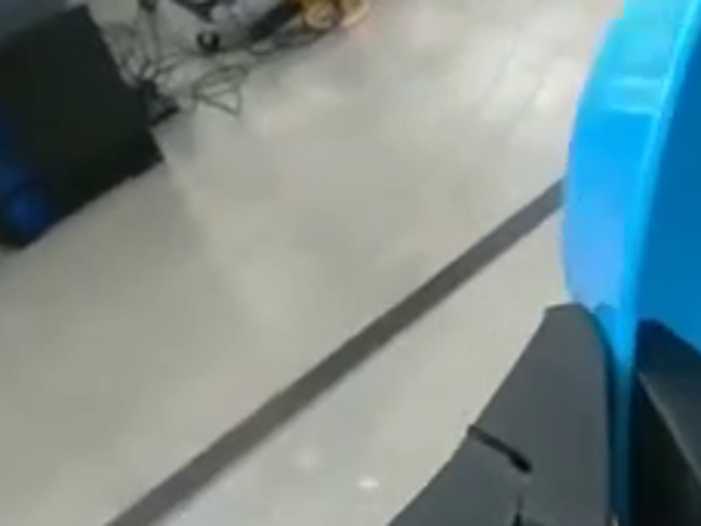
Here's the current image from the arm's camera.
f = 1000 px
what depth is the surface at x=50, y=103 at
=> Its depth is about 276.7 centimetres.
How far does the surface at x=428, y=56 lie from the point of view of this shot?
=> Close to 295.1 centimetres.
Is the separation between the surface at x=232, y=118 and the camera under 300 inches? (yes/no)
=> yes
